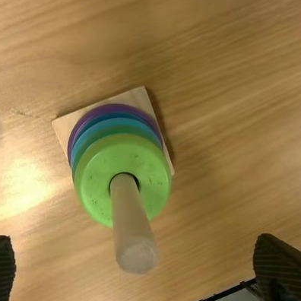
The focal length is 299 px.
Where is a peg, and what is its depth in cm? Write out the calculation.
Position in the image: (128, 219)
Endpoints: (113, 226), (149, 222)
Size in pixels = √((149 - 113)² + (226 - 222)²) = 36 px
True size ≈ 1.5 cm
Depth = focal length · true size / size in pixels = 299 · 1.5 / 36 = 12.5 cm
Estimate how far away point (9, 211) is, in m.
0.280
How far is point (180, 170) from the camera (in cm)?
28.8
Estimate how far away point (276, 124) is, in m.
0.288
